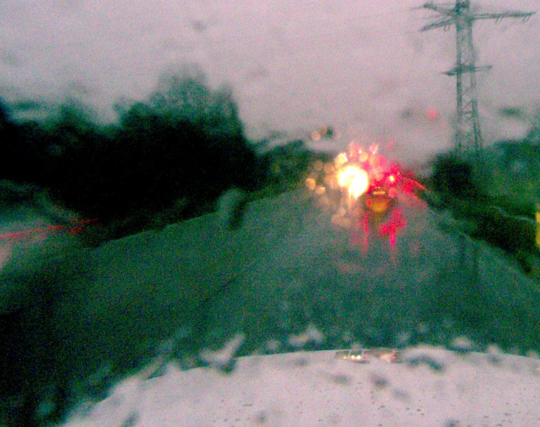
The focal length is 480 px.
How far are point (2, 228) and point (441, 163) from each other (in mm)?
28731

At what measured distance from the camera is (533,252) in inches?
303

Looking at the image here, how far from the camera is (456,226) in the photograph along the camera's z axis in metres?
12.5

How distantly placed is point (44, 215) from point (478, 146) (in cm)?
2634

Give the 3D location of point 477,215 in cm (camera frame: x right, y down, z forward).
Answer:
(628, 10, 1376)

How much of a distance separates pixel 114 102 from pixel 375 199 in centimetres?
1860

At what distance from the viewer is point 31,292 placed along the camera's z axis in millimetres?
4638

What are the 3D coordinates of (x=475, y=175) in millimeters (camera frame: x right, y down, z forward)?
(12136, -2141, 26684)

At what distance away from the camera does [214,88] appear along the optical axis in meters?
36.5

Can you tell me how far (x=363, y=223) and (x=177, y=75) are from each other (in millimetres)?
22832

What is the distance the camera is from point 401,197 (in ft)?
62.7

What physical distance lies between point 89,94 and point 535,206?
1723 cm

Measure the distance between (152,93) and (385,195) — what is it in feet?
76.3

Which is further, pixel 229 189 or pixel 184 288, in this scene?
pixel 229 189

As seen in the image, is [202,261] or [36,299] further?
[202,261]

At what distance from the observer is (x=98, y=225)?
560 cm

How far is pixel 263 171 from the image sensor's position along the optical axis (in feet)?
154

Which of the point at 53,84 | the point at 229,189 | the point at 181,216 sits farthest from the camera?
the point at 229,189

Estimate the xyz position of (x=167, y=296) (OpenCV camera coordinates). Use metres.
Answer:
(-1.18, 0.98, 6.46)

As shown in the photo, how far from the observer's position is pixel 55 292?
193 inches

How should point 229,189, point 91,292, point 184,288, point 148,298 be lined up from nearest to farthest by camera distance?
point 91,292, point 148,298, point 184,288, point 229,189

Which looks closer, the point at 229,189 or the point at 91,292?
the point at 91,292

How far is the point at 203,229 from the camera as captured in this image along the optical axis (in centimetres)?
1286
